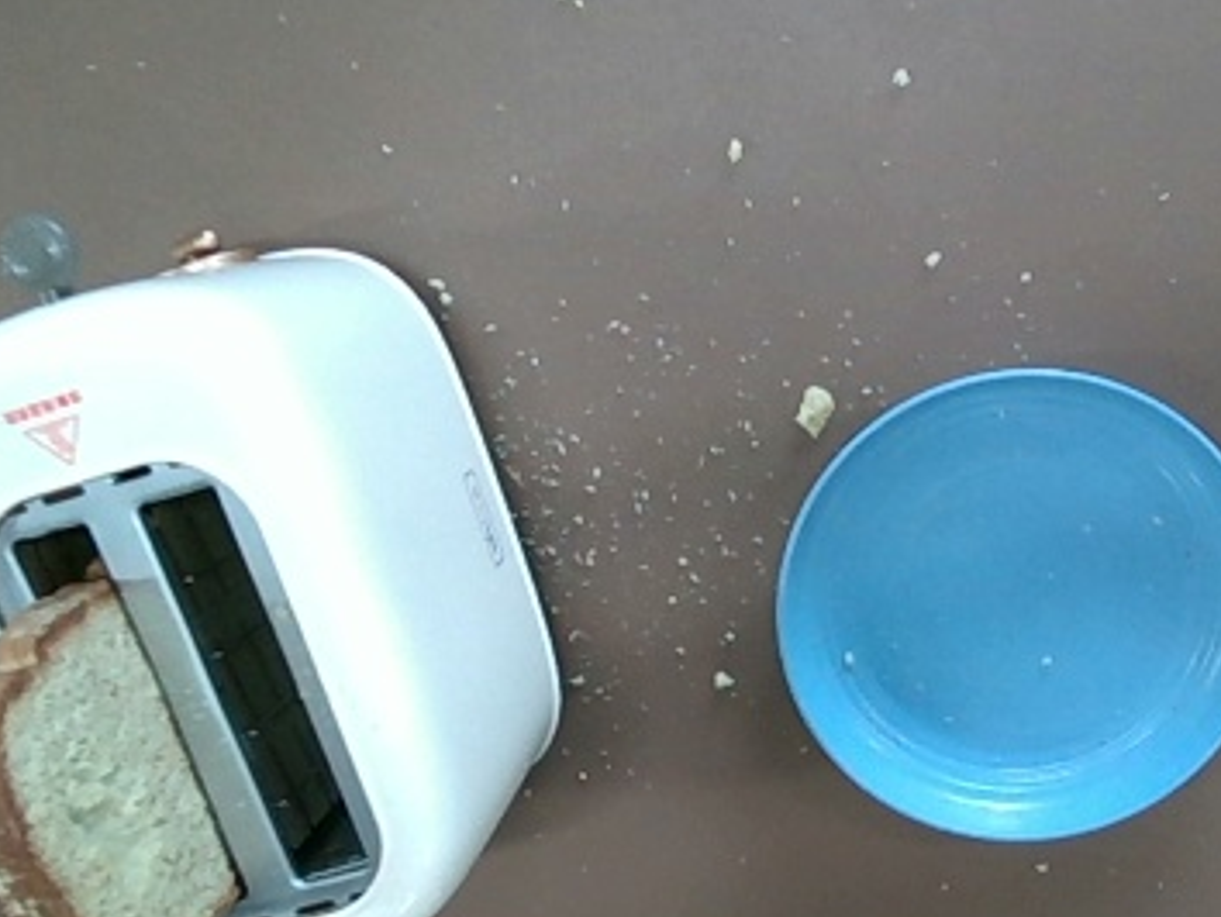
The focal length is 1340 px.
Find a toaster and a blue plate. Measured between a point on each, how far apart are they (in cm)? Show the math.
Toaster: at (236, 429), depth ~ 38.1 cm
Blue plate: at (1026, 584), depth ~ 54.8 cm
Difference in the image plane ~ 25.7 cm
Depth difference = 54.8 - 38.1 = 16.7 cm
Total distance = sqrt(difference in the image plane**2 + depth difference**2) = sqrt(25.7**2 + 16.7**2) = 30.6 cm
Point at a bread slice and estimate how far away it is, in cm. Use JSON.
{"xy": [91, 839], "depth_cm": 36.0}
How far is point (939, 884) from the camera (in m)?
0.589
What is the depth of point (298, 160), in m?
0.517
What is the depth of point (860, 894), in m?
0.591
